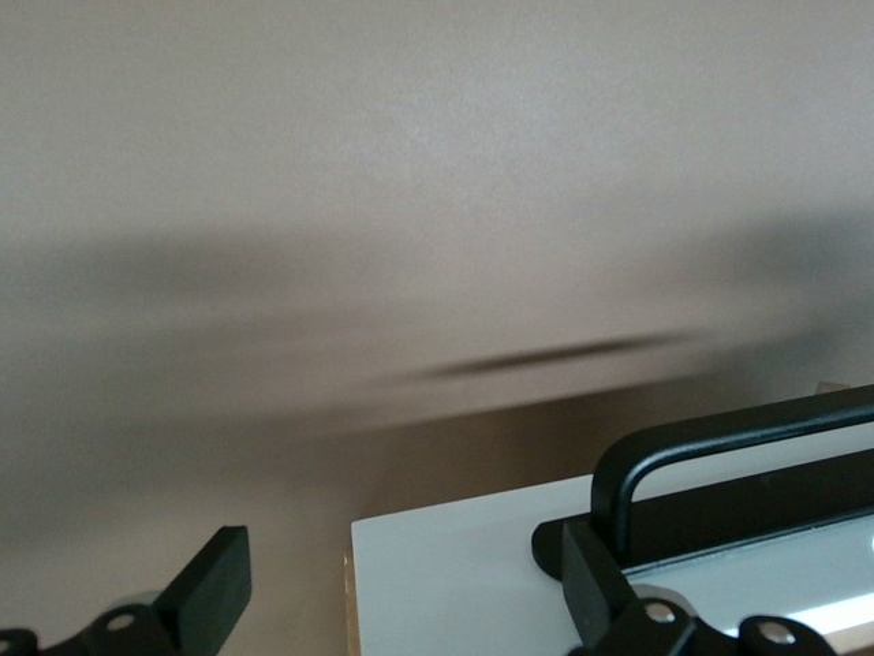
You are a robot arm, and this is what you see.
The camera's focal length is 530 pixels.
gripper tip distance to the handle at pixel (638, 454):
75 millimetres
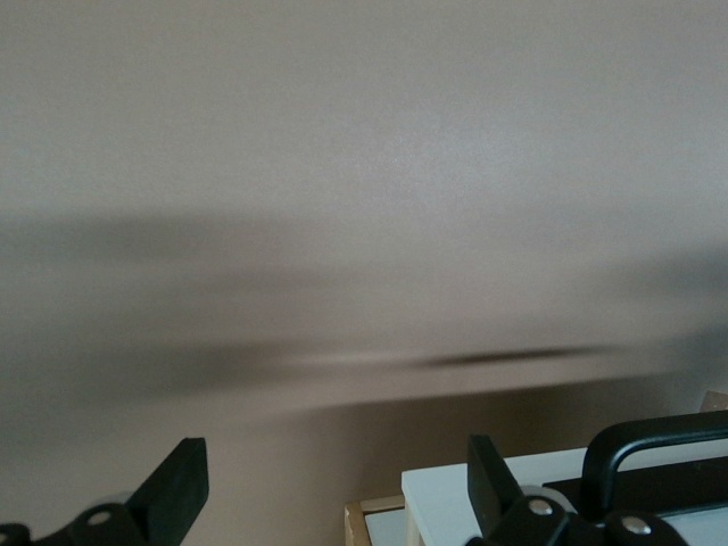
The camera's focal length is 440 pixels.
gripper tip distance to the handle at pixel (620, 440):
132 millimetres
